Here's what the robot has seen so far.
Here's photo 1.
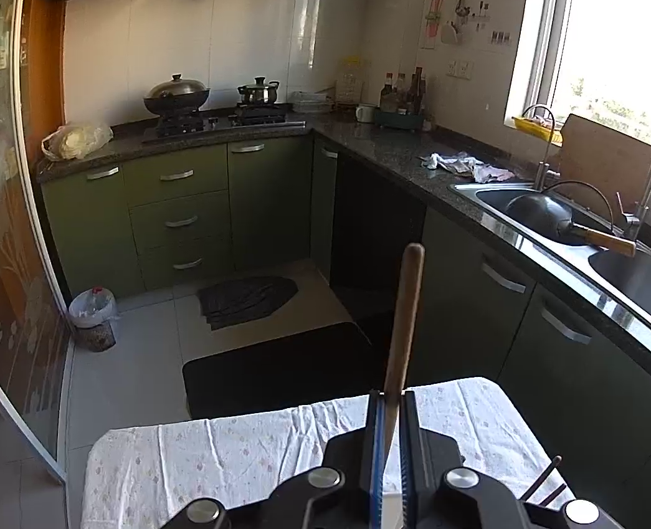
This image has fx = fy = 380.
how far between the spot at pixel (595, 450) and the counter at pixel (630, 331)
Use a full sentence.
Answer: The distance from the spot at pixel (595, 450) to the counter at pixel (630, 331) is 0.277 m.
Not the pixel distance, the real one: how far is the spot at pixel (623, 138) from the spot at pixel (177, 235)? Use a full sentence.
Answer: Measured in 3D, the distance from the spot at pixel (623, 138) to the spot at pixel (177, 235) is 1.818 m.
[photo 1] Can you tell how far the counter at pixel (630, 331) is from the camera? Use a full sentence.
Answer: Along the camera's viewing axis, the counter at pixel (630, 331) is 0.486 m out.
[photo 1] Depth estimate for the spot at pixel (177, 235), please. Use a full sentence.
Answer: From where the picture was taken, the spot at pixel (177, 235) is about 1.705 m away.
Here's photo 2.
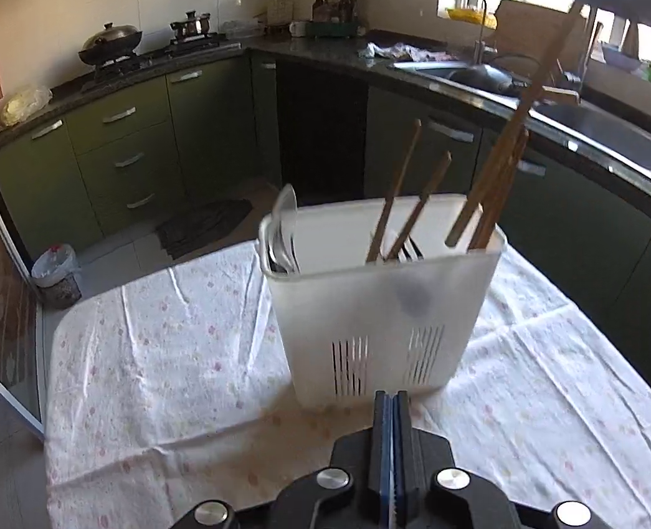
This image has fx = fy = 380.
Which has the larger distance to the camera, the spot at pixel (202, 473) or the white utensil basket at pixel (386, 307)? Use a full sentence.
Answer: Of the pair the spot at pixel (202, 473) and the white utensil basket at pixel (386, 307), the one farther out is the spot at pixel (202, 473).
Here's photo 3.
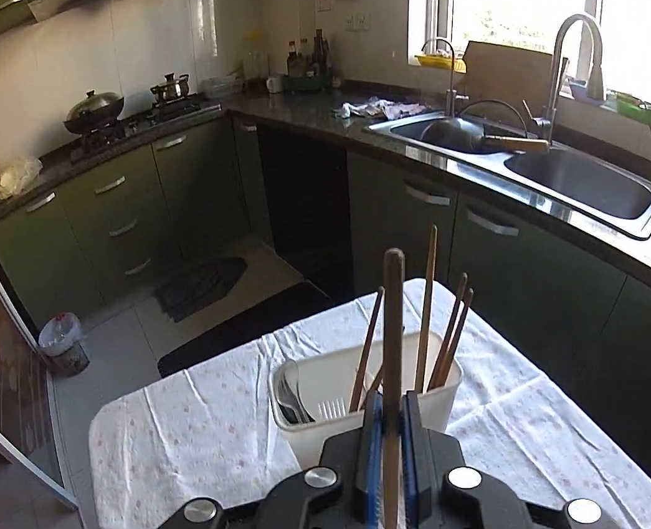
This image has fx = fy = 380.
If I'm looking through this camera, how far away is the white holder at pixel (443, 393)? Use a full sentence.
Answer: The white holder at pixel (443, 393) sits 0.265 m from the camera.
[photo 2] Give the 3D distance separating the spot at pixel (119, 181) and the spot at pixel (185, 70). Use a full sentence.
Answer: A string stretched from the spot at pixel (119, 181) to the spot at pixel (185, 70) would measure 0.570 m.
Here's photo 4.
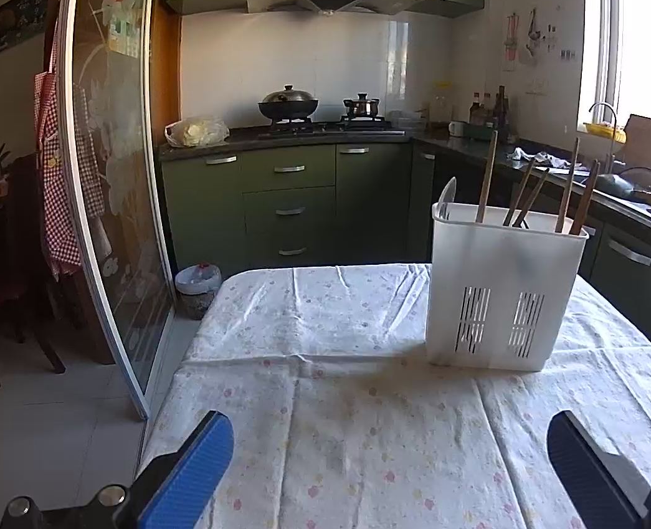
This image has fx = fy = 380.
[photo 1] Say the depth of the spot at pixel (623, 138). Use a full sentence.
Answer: Seen from the camera, the spot at pixel (623, 138) lies at a depth of 0.889 m.
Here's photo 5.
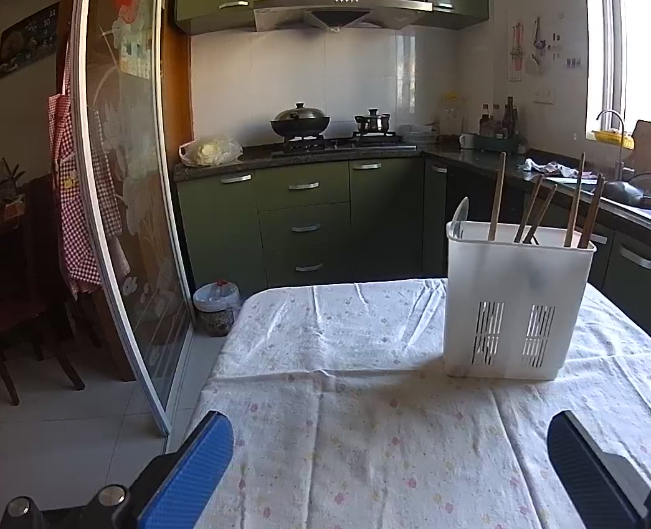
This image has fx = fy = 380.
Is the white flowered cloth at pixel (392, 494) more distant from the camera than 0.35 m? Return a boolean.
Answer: false
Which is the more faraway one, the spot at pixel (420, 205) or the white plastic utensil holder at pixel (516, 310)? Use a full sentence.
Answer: Looking at the spot at pixel (420, 205) and the white plastic utensil holder at pixel (516, 310), the one further back is the spot at pixel (420, 205).
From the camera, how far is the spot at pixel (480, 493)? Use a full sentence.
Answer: The distance from the camera to the spot at pixel (480, 493) is 0.245 m.
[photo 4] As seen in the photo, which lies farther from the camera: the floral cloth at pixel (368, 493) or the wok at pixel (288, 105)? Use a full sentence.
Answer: From the camera's viewpoint, the farther of the floral cloth at pixel (368, 493) and the wok at pixel (288, 105) is the wok.
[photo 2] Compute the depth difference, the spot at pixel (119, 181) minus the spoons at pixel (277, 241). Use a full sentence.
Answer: The camera's distance to the spot at pixel (119, 181) is greater than its distance to the spoons at pixel (277, 241) by 1.340 m.
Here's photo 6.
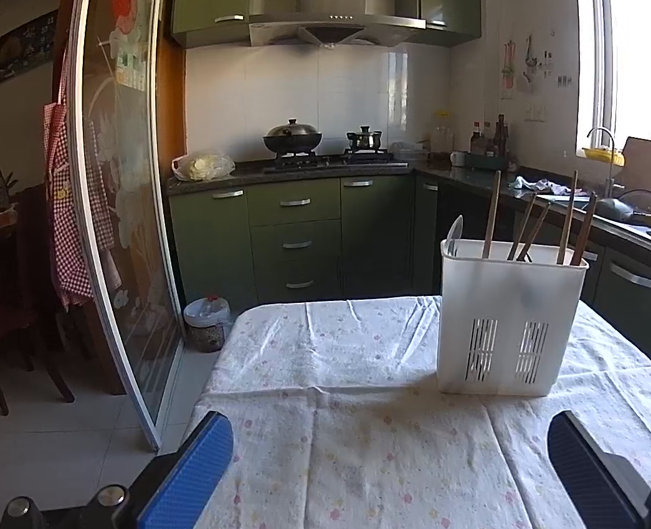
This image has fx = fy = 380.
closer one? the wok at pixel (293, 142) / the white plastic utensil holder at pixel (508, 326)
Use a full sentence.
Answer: Comparing the wok at pixel (293, 142) and the white plastic utensil holder at pixel (508, 326), the smaller distance from the camera belongs to the white plastic utensil holder.
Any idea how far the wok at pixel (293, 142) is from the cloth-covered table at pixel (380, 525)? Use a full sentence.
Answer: The segment joining the wok at pixel (293, 142) and the cloth-covered table at pixel (380, 525) has a length of 1.956 m.
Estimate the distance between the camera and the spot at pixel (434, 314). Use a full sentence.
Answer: From the viewpoint of this photo, the spot at pixel (434, 314) is 0.565 m away.
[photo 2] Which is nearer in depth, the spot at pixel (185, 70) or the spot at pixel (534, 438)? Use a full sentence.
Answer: From the camera's viewpoint, the closer of the spot at pixel (185, 70) and the spot at pixel (534, 438) is the spot at pixel (534, 438).
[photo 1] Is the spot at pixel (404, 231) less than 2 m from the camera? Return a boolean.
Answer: true
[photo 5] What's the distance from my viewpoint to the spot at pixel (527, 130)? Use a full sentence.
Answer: The camera sees the spot at pixel (527, 130) at a depth of 1.800 m.
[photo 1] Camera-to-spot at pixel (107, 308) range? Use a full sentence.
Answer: The distance between the camera and the spot at pixel (107, 308) comes out to 1.500 m.
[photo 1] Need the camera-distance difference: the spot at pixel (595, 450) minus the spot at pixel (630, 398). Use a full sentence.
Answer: The distance from the camera to the spot at pixel (595, 450) minus the distance to the spot at pixel (630, 398) comes out to 0.074 m.
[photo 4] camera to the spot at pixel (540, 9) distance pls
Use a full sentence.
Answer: The distance between the lens and the spot at pixel (540, 9) is 1.413 m.
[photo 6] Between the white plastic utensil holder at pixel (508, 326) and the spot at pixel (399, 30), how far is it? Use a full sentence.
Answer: The segment joining the spot at pixel (399, 30) and the white plastic utensil holder at pixel (508, 326) has a length of 2.063 m.
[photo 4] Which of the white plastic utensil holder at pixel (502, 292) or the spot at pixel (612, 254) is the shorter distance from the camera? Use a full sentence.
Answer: Between the white plastic utensil holder at pixel (502, 292) and the spot at pixel (612, 254), the one more in the foreground is the white plastic utensil holder at pixel (502, 292).
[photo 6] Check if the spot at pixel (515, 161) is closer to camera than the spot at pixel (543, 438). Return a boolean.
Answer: false
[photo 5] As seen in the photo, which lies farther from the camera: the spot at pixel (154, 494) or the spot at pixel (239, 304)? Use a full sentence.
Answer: Comparing the spot at pixel (239, 304) and the spot at pixel (154, 494), the more distant object is the spot at pixel (239, 304).
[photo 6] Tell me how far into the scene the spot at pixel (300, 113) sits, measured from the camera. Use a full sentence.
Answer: The spot at pixel (300, 113) is at a depth of 2.289 m.
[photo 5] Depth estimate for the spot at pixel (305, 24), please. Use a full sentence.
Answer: The scene depth at the spot at pixel (305, 24) is 2.027 m.
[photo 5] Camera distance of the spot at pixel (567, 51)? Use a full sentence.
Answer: The estimated depth of the spot at pixel (567, 51) from the camera is 1.352 m.
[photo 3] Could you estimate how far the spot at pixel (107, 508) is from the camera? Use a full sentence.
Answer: The spot at pixel (107, 508) has a depth from the camera of 0.337 m.
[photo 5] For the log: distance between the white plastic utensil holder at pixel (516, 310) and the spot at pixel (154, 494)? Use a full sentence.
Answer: Between the white plastic utensil holder at pixel (516, 310) and the spot at pixel (154, 494), the distance is 0.348 m.
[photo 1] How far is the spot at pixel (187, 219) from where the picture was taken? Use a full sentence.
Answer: Looking through the camera, the spot at pixel (187, 219) is about 1.691 m away.
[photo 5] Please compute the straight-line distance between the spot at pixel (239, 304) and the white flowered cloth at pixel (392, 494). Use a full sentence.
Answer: Measured in 3D, the distance from the spot at pixel (239, 304) to the white flowered cloth at pixel (392, 494) is 1.740 m.
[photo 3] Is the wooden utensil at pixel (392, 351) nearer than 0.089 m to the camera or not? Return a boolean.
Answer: false
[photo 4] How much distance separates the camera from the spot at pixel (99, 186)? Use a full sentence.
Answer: Along the camera's viewing axis, the spot at pixel (99, 186) is 1.107 m out.
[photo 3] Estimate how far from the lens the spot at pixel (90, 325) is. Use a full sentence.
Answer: From where the picture was taken, the spot at pixel (90, 325) is about 1.691 m away.
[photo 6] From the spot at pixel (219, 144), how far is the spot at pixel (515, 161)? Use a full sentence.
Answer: From the spot at pixel (219, 144) to the spot at pixel (515, 161) it is 1.747 m.
